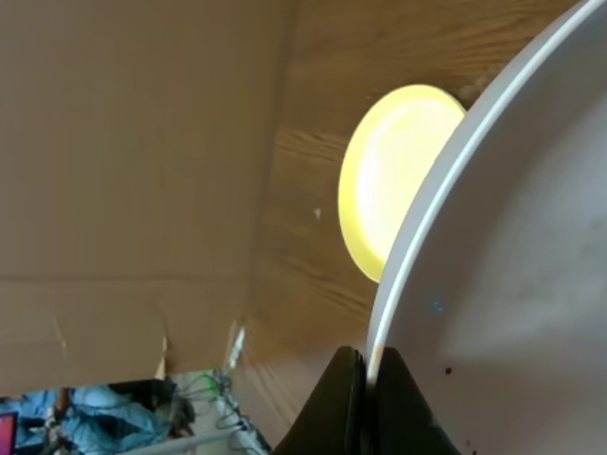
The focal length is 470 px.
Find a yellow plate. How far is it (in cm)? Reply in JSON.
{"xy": [404, 129], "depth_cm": 45.2}
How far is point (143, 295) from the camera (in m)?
0.619
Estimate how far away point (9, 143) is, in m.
0.500
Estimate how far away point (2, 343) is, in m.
0.533
